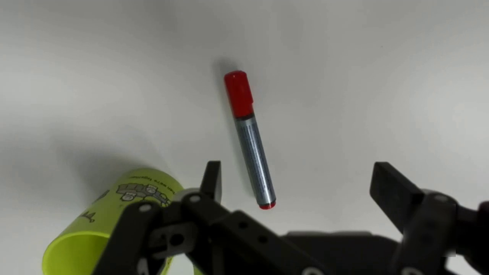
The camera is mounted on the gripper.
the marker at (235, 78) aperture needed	1.8 centimeters.
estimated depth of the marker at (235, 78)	22.2 centimeters.
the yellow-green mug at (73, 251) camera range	22.7 centimeters.
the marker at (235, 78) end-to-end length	12.7 centimeters.
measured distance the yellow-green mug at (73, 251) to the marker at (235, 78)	19.0 centimeters.
